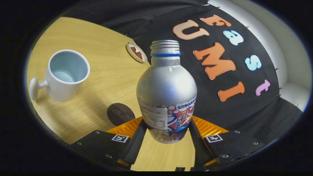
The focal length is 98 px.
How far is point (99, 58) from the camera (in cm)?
29.4
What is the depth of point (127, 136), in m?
0.075
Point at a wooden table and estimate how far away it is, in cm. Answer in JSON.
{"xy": [102, 69], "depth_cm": 28.6}
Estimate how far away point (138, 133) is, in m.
0.093
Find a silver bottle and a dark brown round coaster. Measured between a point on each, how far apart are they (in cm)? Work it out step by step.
Silver bottle: at (166, 90), depth ≈ 8.7 cm
Dark brown round coaster: at (120, 113), depth ≈ 25.6 cm
Gap in the image plane ≈ 17.1 cm
Depth gap = 25.6 − 8.7 = 16.9 cm
Distance = √(gap in the image plane² + depth gap²) = √(17.1² + 16.9²) = 24.0 cm
